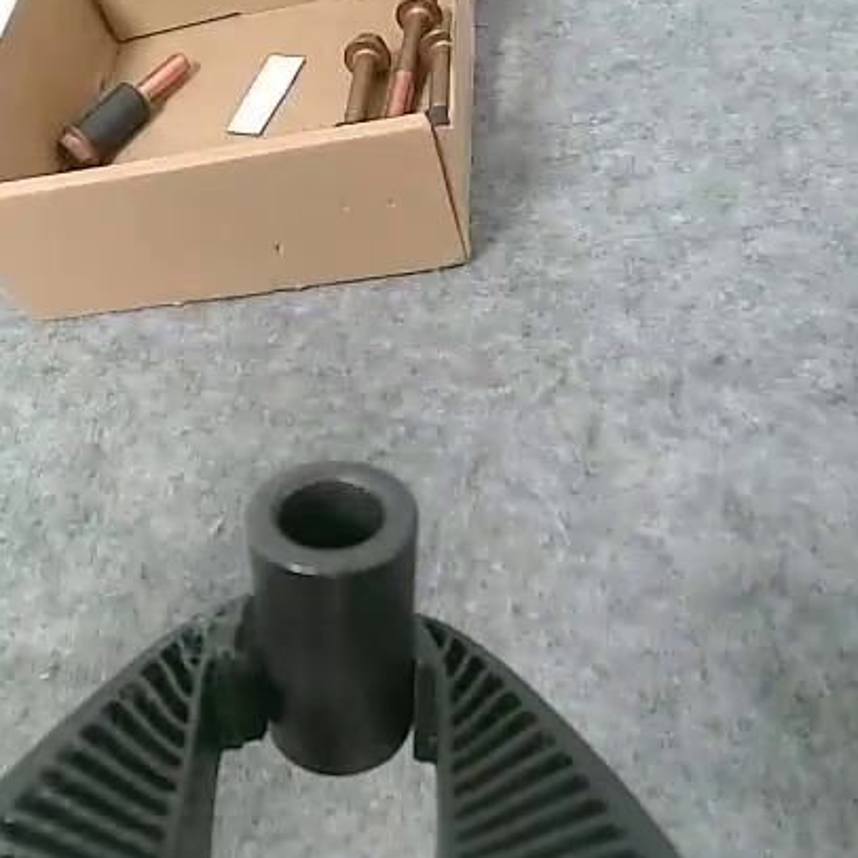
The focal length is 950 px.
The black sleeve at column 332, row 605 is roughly 0.02m across.
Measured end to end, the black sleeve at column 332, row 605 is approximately 0.04m.
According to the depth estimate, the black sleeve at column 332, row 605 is 0.11m from the camera.
